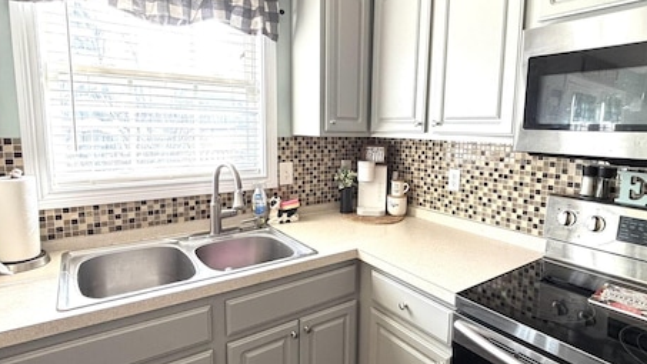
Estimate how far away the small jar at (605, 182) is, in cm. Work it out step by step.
Edges: (607, 164), (603, 200)
True size ≈ 13.1 cm
Apparent size = √((607 - 603)² + (200 - 164)²) = 36 px
Focal length ≈ 380 px
Distance from the camera = focal length × true size / apparent size = 380 × 13.1 / 36 = 138.3 cm
